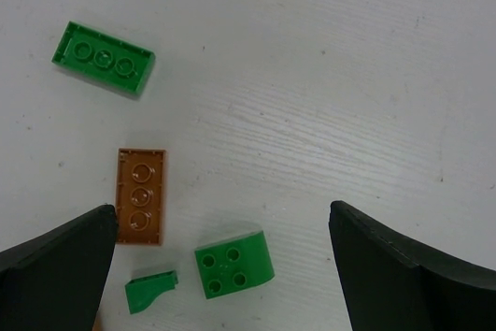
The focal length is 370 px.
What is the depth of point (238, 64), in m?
0.266
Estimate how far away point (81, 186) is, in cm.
25.5
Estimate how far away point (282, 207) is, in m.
0.257
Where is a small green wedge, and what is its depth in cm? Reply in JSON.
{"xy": [150, 292], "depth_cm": 23.7}
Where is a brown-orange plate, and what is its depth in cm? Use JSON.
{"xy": [141, 195], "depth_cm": 24.8}
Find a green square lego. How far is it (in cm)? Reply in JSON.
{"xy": [233, 264], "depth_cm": 23.3}
